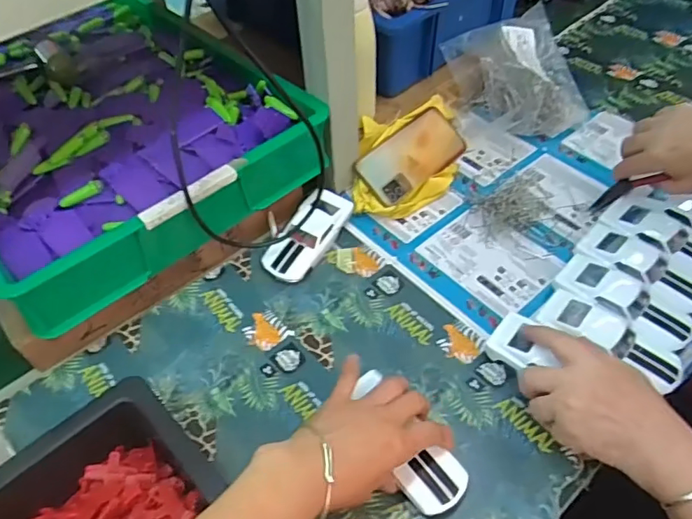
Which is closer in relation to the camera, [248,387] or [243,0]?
[248,387]

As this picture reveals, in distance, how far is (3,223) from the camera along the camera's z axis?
521mm

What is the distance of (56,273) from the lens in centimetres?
45.7

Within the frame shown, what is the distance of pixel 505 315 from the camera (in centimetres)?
55.8

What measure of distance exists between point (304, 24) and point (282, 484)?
16.64 inches

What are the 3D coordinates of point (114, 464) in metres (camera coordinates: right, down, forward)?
(-0.192, 0.170, 0.439)

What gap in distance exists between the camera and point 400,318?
577 millimetres

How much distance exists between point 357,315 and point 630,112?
0.502 meters

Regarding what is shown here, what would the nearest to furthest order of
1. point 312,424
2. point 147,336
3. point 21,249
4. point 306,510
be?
1. point 306,510
2. point 312,424
3. point 21,249
4. point 147,336

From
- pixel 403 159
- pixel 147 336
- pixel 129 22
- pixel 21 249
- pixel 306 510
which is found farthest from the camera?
pixel 129 22

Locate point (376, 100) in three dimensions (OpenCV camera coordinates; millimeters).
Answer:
(39, -205, 695)

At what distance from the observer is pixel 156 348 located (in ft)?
1.811

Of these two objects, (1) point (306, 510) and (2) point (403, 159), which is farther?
(2) point (403, 159)

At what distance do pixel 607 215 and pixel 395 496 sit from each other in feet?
1.319

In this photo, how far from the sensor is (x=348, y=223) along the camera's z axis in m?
0.660

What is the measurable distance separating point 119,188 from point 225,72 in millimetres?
218

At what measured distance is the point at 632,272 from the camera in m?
0.571

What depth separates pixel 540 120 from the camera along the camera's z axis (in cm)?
72.3

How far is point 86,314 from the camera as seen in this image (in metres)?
0.511

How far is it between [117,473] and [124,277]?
0.179 metres

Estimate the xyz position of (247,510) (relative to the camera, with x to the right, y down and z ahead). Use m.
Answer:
(-0.058, 0.148, 0.313)

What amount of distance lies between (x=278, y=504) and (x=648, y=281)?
44.1 centimetres
